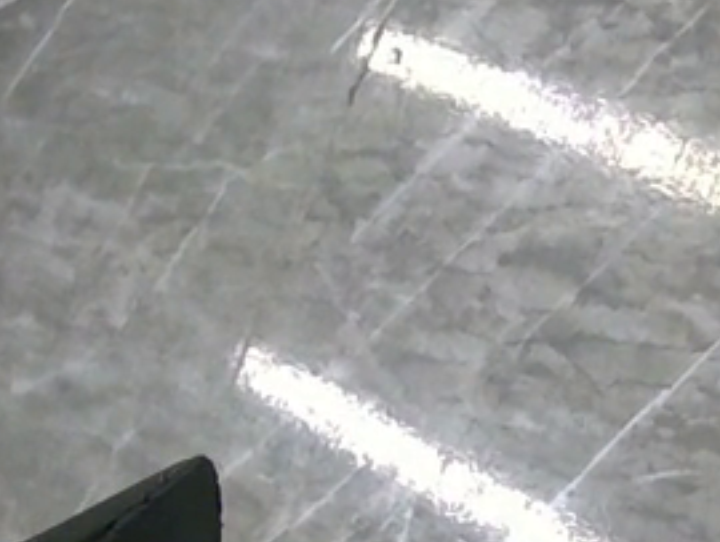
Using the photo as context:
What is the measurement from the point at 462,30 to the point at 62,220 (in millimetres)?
167

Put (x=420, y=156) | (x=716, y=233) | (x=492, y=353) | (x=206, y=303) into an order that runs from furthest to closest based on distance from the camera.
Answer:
1. (x=206, y=303)
2. (x=420, y=156)
3. (x=492, y=353)
4. (x=716, y=233)

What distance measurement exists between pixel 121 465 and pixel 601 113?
20.5cm

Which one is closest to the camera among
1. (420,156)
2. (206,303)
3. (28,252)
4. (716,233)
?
(716,233)

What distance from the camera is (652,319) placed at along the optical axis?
293mm

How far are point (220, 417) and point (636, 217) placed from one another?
0.156 meters

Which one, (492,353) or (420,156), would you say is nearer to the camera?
(492,353)

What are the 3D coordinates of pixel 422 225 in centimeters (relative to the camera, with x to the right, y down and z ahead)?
(2.0, -1.4, 33.3)

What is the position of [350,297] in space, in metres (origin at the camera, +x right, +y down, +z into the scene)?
(-0.002, 0.009, 0.342)

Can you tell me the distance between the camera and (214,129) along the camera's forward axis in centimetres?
37.7

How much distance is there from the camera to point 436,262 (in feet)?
1.079

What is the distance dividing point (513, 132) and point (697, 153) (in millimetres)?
58

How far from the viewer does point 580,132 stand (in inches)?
12.25

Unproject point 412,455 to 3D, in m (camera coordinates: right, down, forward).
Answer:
(0.016, 0.057, 0.325)

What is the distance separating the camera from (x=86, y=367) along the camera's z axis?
0.392m

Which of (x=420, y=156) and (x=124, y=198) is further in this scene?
(x=124, y=198)

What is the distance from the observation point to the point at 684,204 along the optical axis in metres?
0.293

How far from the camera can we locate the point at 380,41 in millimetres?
348

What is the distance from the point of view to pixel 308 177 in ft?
1.167

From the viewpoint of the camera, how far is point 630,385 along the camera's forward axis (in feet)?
0.964

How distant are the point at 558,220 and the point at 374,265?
0.063m

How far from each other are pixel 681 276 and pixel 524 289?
0.048 metres

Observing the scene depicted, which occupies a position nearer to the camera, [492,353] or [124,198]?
[492,353]
